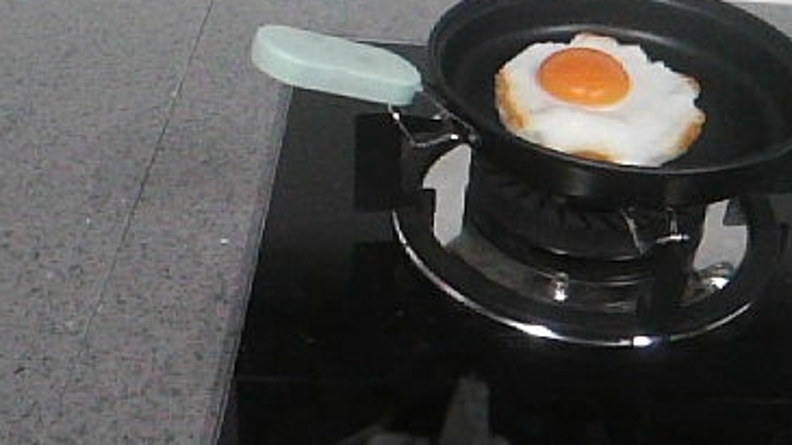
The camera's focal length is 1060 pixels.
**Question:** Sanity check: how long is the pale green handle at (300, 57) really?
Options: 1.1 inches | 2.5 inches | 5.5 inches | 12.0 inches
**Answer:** 2.5 inches

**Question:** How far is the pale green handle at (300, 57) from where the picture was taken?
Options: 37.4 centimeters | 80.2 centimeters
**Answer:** 37.4 centimeters

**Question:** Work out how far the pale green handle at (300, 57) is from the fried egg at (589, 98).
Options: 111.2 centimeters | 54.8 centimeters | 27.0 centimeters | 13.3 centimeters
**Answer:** 13.3 centimeters

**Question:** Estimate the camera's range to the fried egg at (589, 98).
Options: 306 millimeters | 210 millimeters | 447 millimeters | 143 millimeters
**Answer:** 447 millimeters

